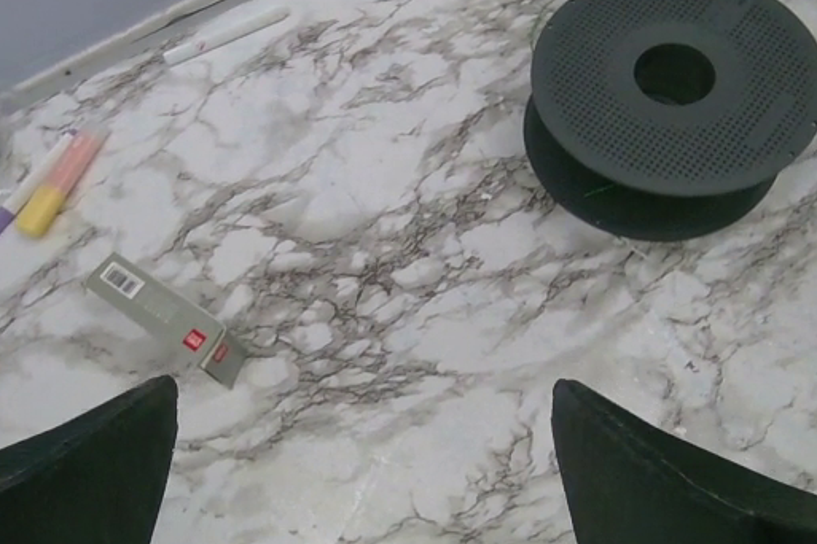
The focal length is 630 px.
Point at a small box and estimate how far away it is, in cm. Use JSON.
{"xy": [187, 330], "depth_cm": 42.4}
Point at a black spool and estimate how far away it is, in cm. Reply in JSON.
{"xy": [682, 85], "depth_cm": 45.9}
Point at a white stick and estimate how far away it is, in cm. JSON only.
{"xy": [271, 16], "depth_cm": 58.8}
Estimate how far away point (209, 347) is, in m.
0.419
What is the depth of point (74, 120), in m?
0.573
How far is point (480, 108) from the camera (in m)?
0.525
